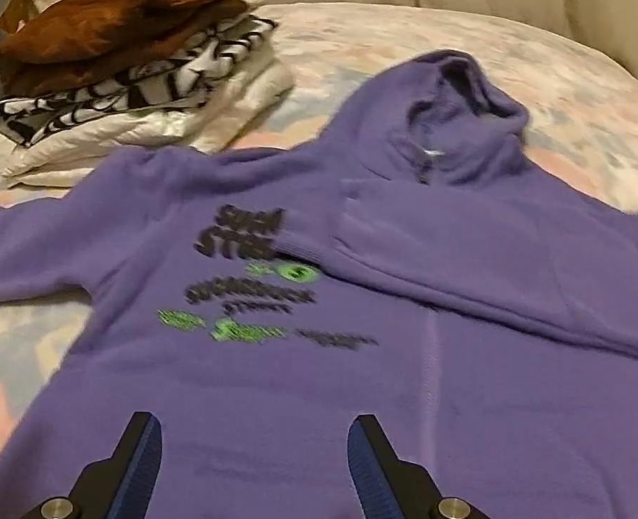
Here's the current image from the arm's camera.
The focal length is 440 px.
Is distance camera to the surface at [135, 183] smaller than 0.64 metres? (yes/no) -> yes
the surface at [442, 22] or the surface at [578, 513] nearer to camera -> the surface at [578, 513]
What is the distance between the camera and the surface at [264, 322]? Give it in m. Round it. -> about 0.32 metres
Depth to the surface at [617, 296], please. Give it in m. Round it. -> about 0.35 metres
